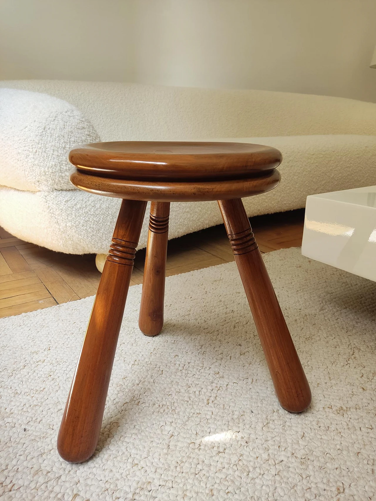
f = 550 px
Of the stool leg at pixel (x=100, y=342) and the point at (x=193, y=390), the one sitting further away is the point at (x=193, y=390).
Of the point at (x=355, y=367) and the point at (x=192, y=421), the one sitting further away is the point at (x=355, y=367).
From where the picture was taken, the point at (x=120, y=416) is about 0.832 m away.
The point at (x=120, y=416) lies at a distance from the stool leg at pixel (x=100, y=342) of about 0.155 m.
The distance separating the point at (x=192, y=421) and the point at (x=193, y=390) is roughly 0.073 m.
